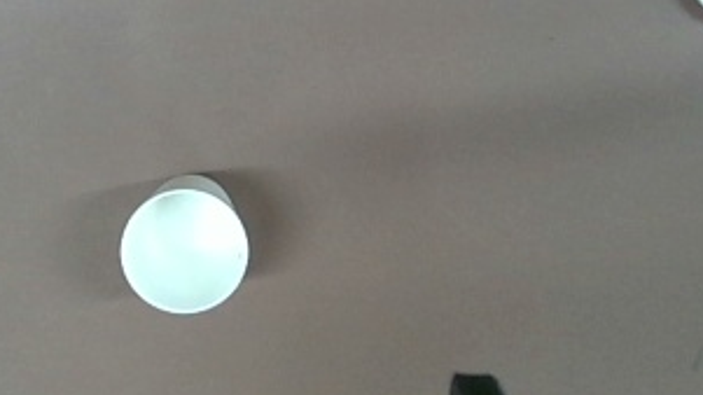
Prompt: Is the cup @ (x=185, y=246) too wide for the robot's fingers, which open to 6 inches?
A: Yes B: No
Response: B

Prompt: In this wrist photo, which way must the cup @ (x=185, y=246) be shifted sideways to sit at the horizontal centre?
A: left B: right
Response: B

